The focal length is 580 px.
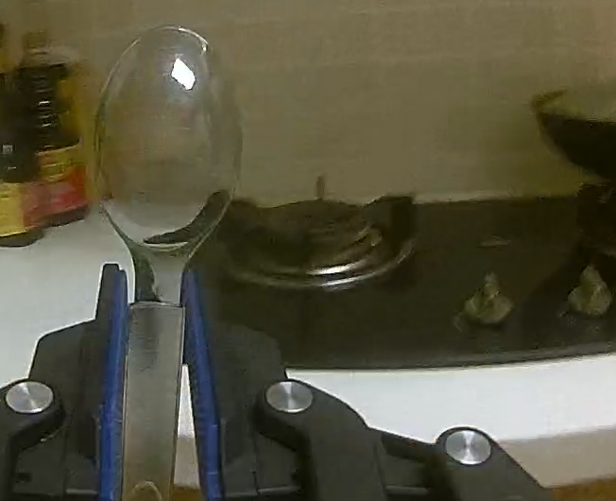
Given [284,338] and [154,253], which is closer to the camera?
[154,253]

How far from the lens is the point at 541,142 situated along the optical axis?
868mm

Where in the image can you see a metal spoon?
(168,138)

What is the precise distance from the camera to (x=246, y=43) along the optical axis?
849 millimetres

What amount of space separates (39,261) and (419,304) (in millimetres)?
459

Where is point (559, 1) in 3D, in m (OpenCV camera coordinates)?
(0.414, -0.354, 0.790)

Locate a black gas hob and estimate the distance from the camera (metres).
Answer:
[488, 285], 0.485 metres

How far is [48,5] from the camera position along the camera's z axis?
838mm

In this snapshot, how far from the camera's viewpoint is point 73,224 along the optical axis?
2.672 ft

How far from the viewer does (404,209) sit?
64.9cm

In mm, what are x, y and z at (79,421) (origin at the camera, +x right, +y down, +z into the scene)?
(-31, 25, 76)

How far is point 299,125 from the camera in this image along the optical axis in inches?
34.99

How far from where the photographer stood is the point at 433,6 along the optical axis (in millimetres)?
809

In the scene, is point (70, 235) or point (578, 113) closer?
point (578, 113)

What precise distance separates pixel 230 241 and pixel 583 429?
0.453m

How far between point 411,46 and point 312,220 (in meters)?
0.357

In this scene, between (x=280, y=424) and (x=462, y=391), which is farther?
(x=462, y=391)

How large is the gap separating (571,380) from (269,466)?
15.58 inches

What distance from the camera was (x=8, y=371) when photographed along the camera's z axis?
437mm
